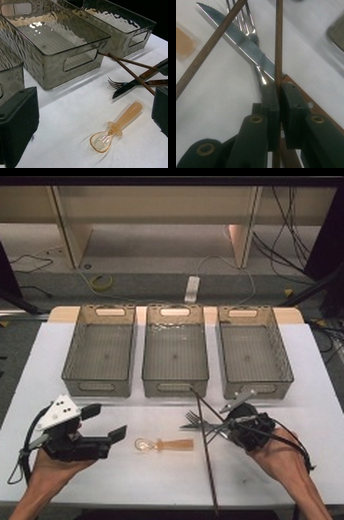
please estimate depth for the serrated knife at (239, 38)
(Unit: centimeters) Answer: 15.0 centimetres
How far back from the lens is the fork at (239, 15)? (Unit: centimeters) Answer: 15.8 centimetres
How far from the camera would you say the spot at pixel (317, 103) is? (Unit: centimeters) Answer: 15.6 centimetres
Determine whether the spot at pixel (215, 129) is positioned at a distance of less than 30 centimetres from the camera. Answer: yes
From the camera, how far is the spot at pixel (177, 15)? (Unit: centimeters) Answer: 14.9 centimetres
